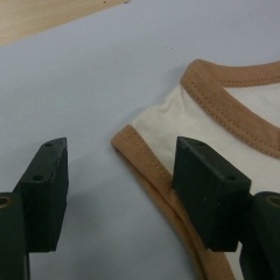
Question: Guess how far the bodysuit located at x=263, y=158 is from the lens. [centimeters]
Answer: 12.7 cm.

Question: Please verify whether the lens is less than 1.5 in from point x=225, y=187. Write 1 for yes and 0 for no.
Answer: 0

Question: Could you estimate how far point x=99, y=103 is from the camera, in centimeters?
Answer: 13.0 cm.

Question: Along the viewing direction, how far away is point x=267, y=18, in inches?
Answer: 6.8 in.

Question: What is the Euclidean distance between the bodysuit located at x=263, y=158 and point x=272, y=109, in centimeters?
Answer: 3.0 cm.

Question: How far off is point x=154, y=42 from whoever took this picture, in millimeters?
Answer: 153 mm.

